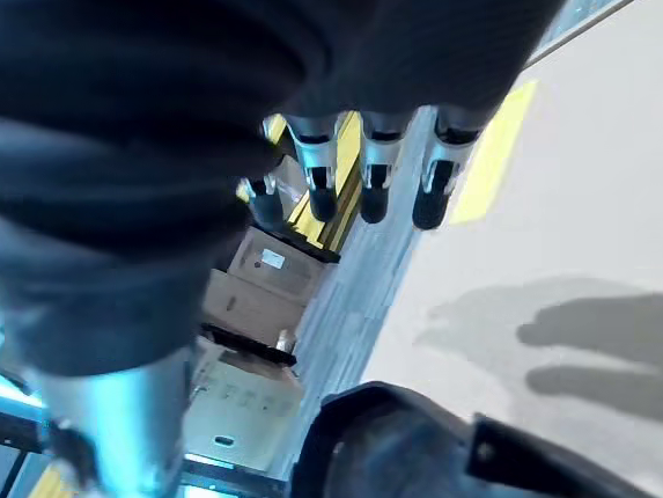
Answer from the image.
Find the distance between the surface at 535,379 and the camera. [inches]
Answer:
~9.3 in
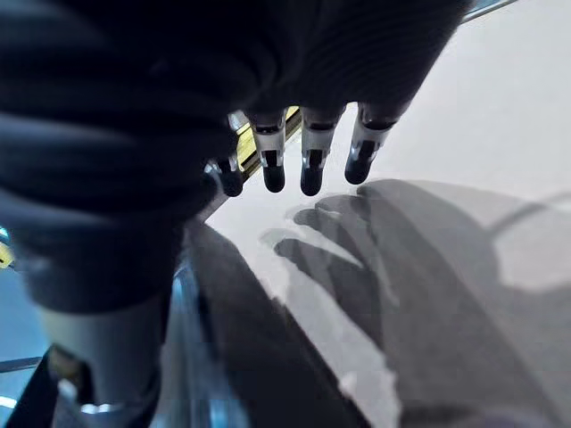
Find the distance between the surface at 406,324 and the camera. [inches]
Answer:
~5.6 in
